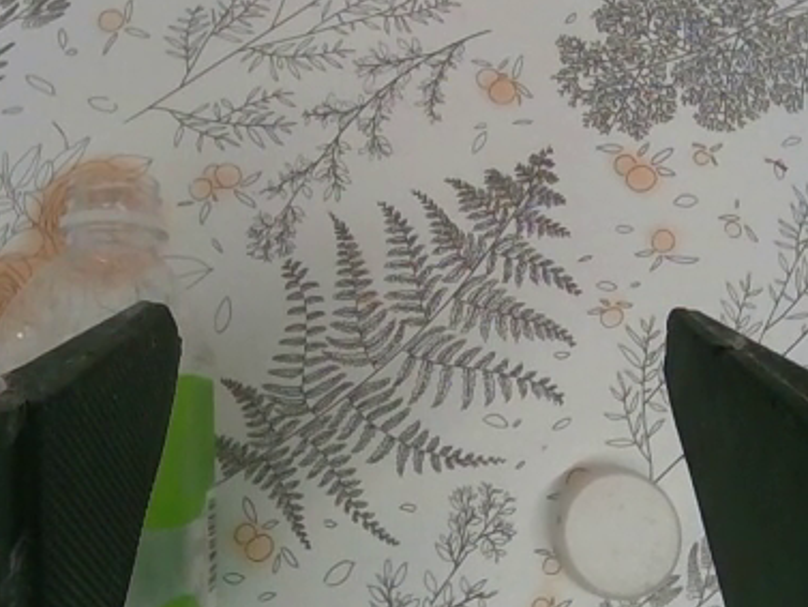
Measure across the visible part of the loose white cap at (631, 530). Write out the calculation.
Actual size ≈ 4.1 cm
Opposite edges: (551, 526), (680, 534)
Apparent size = √((680 − 551)² + (534 − 526)²) = 129 px
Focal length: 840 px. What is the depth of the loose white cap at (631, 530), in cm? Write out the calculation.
Depth = focal length × actual size ÷ apparent size = 840 × 4.1 ÷ 129 = 26.7 cm
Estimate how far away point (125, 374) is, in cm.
12.6
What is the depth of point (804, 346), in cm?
29.2
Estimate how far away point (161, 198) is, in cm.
29.9
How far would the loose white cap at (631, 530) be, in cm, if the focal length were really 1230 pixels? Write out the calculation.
Depth = focal length × actual size ÷ apparent size = 1230 × 4.1 ÷ 129 = 39.1 cm
